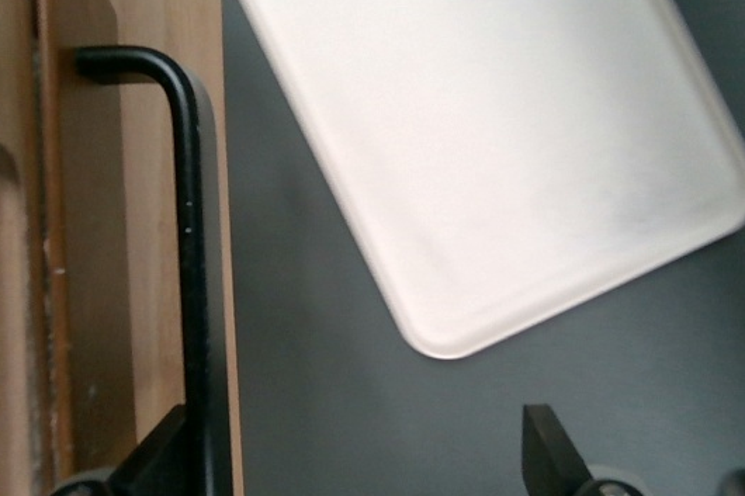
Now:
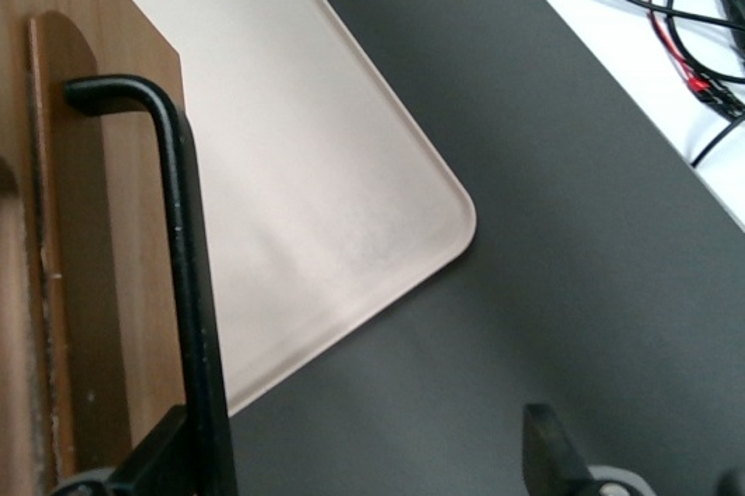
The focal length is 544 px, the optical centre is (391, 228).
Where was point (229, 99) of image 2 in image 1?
[495, 23]
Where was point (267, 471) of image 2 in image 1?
[488, 415]
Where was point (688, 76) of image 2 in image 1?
out of view
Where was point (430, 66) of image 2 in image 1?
[731, 12]
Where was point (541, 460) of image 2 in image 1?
on the gripper
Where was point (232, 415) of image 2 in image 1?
[460, 356]
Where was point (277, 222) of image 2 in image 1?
[532, 167]
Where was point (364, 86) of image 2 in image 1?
[649, 27]
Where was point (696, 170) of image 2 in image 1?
out of view
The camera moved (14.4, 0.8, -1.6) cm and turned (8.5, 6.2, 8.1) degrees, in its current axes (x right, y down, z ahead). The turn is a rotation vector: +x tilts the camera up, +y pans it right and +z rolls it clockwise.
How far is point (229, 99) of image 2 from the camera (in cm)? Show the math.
Match in image 1: (495, 23)
Lens distortion: small
Corrected for the turn = (495, 23) rotated by (-8.5, -6.2, -8.1) degrees = (409, 105)
Parallax in x = 409 - 229 = 180 px
Pixels from centre = 409 - 391 = 18 px
Depth = (focal length · move right - pixels from centre · move ahead) / parallax = (544 · 14.4 - 18 · (-1.6)) / 180 = (7833.6 - (-28.8)) / 180 = 7862.4 / 180 = 43.7 cm
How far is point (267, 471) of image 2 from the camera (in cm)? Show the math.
Match in image 1: (488, 415)
Lens distortion: small
Corrected for the turn = (488, 415) rotated by (-8.5, -6.2, -8.1) degrees = (465, 494)
Parallax in x = 465 - 267 = 198 px
Pixels from centre = 465 - 391 = 74 px
Depth = (focal length · move right - pixels from centre · move ahead) / parallax = (544 · 14.4 - 74 · (-1.6)) / 198 = (7833.6 - (-118.4)) / 198 = 7952 / 198 = 40.2 cm
